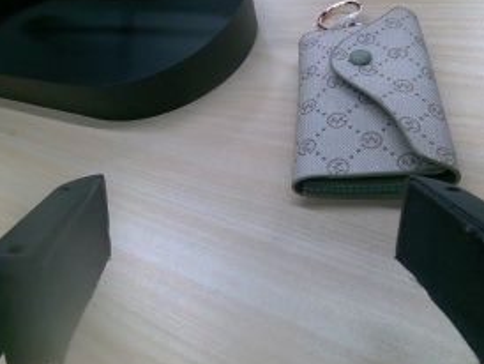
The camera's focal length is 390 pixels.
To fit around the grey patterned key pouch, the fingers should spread 62 millimetres.
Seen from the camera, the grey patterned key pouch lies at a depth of 164 millimetres.
